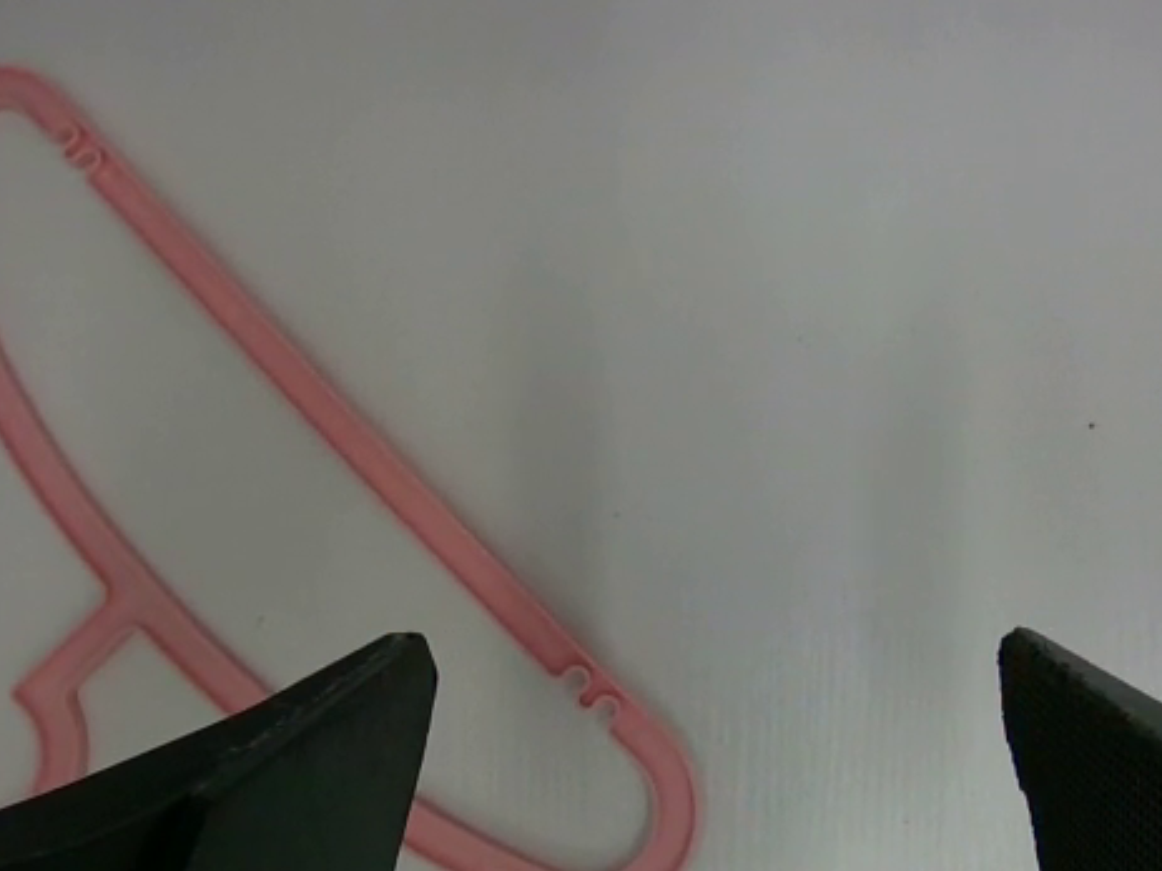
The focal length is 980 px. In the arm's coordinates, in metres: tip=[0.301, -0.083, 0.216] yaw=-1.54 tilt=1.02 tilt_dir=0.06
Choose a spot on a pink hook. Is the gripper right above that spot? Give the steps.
Pink hook: pixel (139, 603)
Spot straight below the gripper: (739, 670)
Gap right in the image ~ -0.223 m
Gap up in the image ~ 0.023 m
Image right, in the arm's axes = (cos(yaw), sin(yaw)) = (cos(-1.54), sin(-1.54)) = (0.031, -1.000)
Image up, in the arm's axes = (-sin(yaw), cos(yaw)) = (1.000, 0.031)
Move = gap right * image right + gap up * image up = -0.223 * (0.031, -1.000) + 0.023 * (1.000, 0.031) = (0.016, 0.224) m
Goal = tip + move = (0.301, -0.083) + (0.016, 0.224) = (0.317, 0.141) m
Distance to move = sqrt(0.016**2 + 0.224**2) = 0.225 m
Lined up (within 0.02 m)? 0.225 >= 0.02, so no
